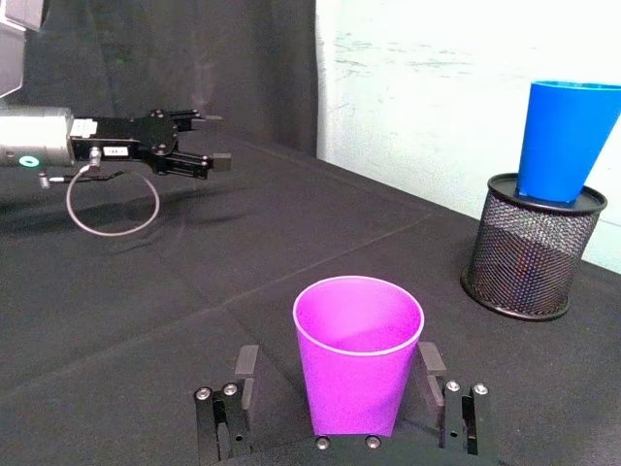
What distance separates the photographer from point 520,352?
275mm

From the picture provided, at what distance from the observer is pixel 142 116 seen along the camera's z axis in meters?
0.78

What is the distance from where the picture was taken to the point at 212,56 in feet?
2.72

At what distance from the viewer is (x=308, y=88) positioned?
0.99 m

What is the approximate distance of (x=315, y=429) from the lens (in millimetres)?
210

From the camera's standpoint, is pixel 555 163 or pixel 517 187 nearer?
pixel 555 163

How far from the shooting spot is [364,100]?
95.9cm

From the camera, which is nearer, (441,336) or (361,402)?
(361,402)

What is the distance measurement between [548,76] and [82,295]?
0.71 metres

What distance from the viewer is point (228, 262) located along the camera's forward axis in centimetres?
38.0

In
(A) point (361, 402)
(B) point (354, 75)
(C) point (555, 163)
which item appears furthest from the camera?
(B) point (354, 75)

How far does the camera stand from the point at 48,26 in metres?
0.64

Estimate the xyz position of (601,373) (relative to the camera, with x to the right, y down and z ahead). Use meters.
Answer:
(0.199, 0.096, 0.259)

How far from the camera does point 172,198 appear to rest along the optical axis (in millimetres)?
526

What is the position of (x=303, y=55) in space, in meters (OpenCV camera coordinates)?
(-0.017, -0.440, 0.943)

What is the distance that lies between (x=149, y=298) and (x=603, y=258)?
2.214 ft

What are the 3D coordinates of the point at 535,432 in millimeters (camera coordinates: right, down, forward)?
(131, 116, 220)

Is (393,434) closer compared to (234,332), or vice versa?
(393,434)

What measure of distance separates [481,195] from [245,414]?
0.74 m

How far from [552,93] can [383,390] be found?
9.06 inches

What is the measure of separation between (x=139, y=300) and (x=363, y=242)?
23.3cm

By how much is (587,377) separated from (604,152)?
0.46 meters

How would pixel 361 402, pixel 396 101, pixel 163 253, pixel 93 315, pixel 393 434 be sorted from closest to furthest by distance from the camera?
pixel 361 402
pixel 393 434
pixel 93 315
pixel 163 253
pixel 396 101
